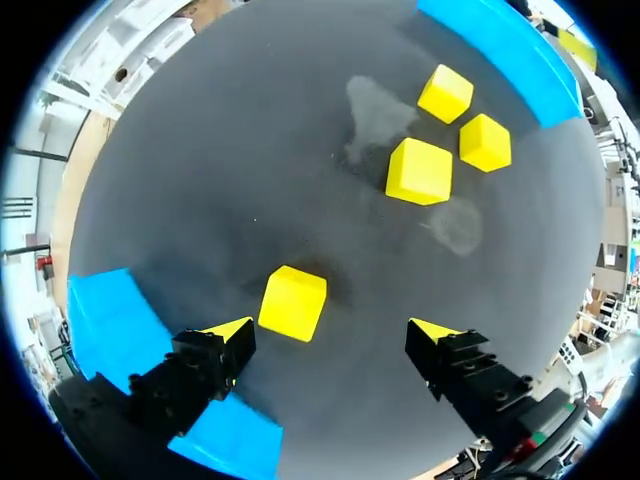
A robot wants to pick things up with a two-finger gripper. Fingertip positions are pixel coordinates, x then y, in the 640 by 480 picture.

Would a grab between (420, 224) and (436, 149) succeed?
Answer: Yes

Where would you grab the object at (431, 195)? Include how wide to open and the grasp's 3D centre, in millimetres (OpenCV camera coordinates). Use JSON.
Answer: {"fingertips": [[408, 124], [416, 239]], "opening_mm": 79, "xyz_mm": [54, -43, 122]}

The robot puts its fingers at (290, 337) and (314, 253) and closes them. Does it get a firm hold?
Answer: Yes

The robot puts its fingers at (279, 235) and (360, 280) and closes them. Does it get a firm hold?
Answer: No

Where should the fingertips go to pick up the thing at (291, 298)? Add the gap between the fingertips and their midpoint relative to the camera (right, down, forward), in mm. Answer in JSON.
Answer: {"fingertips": [[256, 283], [337, 308]], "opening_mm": 53, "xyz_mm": [-20, 32, 124]}

